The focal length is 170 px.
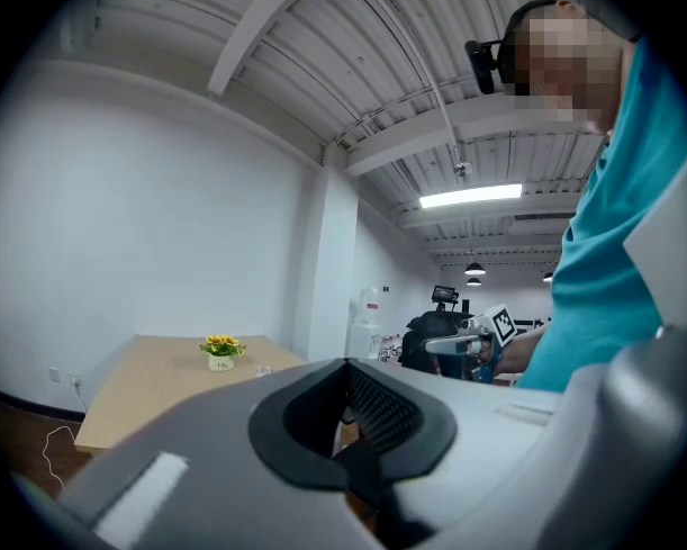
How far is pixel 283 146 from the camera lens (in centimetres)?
144.6

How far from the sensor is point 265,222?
1416 millimetres

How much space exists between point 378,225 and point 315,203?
156.2 centimetres

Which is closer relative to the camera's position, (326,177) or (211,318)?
(211,318)

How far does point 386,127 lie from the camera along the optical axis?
156.8cm

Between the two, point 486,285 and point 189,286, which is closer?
point 189,286

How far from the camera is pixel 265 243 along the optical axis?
1.425 metres

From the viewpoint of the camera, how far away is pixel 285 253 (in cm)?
157.7

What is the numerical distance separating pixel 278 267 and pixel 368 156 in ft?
5.040

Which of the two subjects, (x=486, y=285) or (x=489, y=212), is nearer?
(x=489, y=212)

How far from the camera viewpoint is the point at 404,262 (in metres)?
3.917

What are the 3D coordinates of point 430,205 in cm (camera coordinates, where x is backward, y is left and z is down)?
(-203.2, -114.7, -92.9)

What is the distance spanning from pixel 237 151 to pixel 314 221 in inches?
38.63

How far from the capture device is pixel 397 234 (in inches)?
143.14

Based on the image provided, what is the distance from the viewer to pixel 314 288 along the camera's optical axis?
5.118ft

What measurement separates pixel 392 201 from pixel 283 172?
7.756 feet

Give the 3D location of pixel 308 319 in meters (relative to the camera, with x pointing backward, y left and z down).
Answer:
(-1.544, 0.327, 0.424)

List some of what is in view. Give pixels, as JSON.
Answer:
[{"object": "cup", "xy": [260, 370]}]
